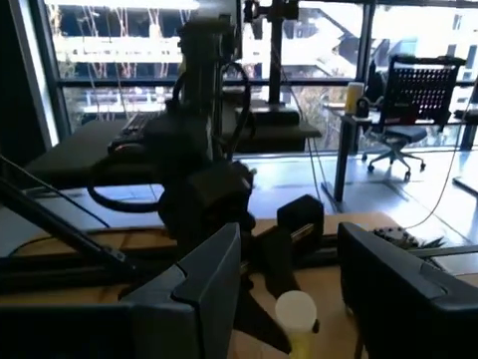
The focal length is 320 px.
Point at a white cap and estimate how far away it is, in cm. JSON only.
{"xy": [295, 308], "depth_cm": 20.9}
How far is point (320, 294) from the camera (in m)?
0.498
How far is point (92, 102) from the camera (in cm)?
306.7
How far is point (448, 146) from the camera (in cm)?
377.5
